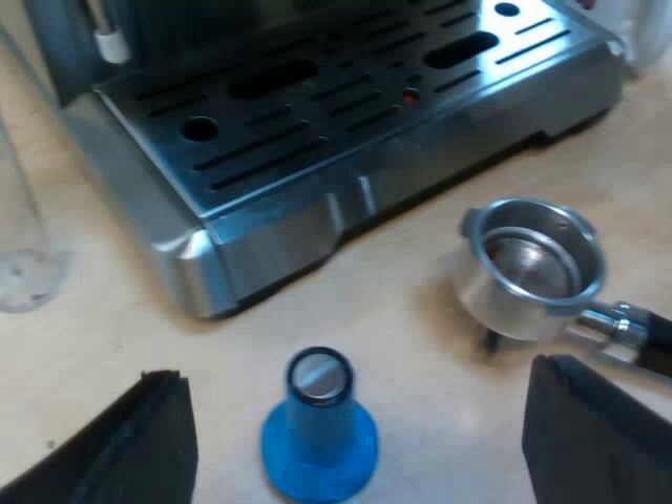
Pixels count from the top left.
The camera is 26.9 cm above the table.
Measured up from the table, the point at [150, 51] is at 6.7 cm.
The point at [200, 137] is 5.3 cm above the table.
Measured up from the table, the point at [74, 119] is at 5.2 cm.
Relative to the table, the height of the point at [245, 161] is 5.7 cm.
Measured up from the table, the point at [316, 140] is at 5.6 cm.
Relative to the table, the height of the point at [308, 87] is 5.6 cm.
